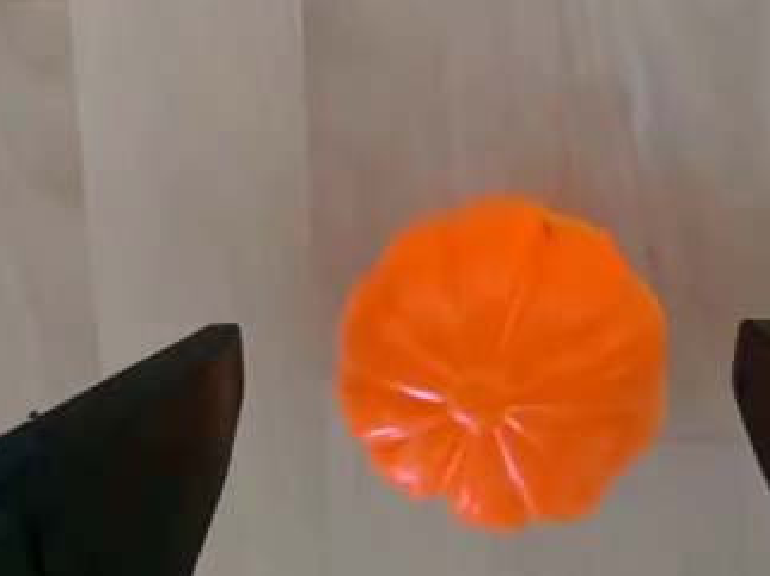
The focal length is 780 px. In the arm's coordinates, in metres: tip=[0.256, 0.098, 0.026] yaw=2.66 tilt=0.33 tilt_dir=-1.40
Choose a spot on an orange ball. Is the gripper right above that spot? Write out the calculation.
Orange ball: at (498, 362)
Going straight down, the gripper lands at: (487, 352)
Error right in the picture: about 0.002 m
Error up in the picture: about -0.001 m
Picture right, in the arm's axes = (cos(yaw), sin(yaw)) = (cos(2.66), sin(2.66)) = (-0.886, 0.463)
Picture up, in the arm's axes = (-sin(yaw), cos(yaw)) = (-0.463, -0.886)
Move = error right * picture right + error up * picture up = 0.002 * (-0.886, 0.463) + (-0.001) * (-0.463, -0.886) = (-0.001, 0.002) m
Goal = tip + move = (0.256, 0.098) + (-0.001, 0.002) = (0.255, 0.100) m
Distance to move = sqrt((-0.001)^2 + 0.002^2) = 0.002 m
Lined up (within 0.02 m)? 0.002 < 0.02, so yes
